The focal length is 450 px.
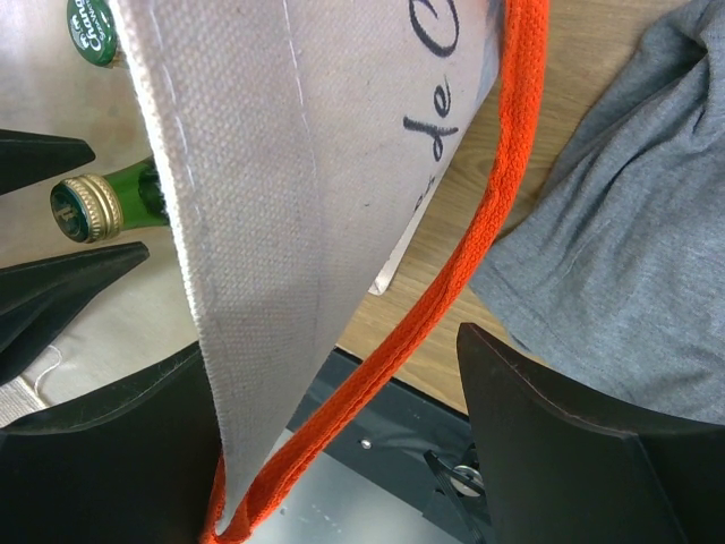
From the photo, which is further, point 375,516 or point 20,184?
point 375,516

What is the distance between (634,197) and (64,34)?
27.9cm

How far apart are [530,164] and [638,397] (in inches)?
5.60

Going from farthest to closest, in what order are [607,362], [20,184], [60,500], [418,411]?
1. [418,411]
2. [607,362]
3. [20,184]
4. [60,500]

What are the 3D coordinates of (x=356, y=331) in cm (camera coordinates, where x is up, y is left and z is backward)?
(-4.8, 0.8, -37.7)

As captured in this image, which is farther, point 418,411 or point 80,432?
point 418,411

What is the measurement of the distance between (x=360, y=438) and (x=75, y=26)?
0.37 m

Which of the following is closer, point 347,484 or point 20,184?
point 20,184

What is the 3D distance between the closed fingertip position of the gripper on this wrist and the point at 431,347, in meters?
0.21

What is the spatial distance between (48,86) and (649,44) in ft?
0.92

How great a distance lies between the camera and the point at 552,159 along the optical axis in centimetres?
25.8

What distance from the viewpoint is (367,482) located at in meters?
0.44

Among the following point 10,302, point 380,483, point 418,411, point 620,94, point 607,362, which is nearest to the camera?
point 10,302

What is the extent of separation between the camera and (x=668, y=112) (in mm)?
197

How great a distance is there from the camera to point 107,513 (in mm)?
72

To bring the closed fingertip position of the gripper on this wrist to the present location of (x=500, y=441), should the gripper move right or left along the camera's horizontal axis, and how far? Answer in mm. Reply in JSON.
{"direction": "right", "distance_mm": 37}

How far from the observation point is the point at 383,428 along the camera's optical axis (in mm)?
403

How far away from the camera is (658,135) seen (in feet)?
0.67

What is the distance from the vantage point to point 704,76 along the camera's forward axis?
18.4cm

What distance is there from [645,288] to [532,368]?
0.533 ft

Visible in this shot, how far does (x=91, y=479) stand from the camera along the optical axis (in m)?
0.07

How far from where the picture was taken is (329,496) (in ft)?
1.56

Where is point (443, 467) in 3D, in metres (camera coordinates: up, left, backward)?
(-0.159, -0.064, -0.366)

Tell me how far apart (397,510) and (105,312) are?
340 millimetres

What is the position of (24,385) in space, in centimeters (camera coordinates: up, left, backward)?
(-4.5, 13.8, -17.7)

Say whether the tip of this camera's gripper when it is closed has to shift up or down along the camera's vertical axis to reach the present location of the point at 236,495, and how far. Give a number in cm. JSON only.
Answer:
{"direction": "down", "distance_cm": 3.2}

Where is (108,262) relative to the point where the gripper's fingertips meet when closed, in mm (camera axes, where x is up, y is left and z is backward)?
(24, 96, -26)
